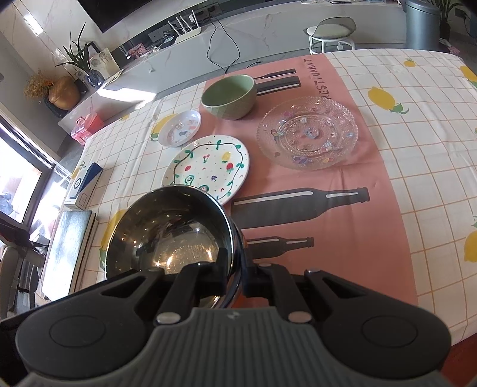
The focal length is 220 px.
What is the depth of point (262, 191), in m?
0.284
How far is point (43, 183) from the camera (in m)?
1.745
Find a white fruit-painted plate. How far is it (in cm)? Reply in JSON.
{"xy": [209, 167], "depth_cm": 33.0}
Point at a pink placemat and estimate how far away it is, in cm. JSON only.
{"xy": [342, 208], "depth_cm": 23.5}
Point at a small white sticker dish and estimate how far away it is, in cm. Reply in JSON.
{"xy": [179, 128], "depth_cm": 41.9}
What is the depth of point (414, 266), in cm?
17.2
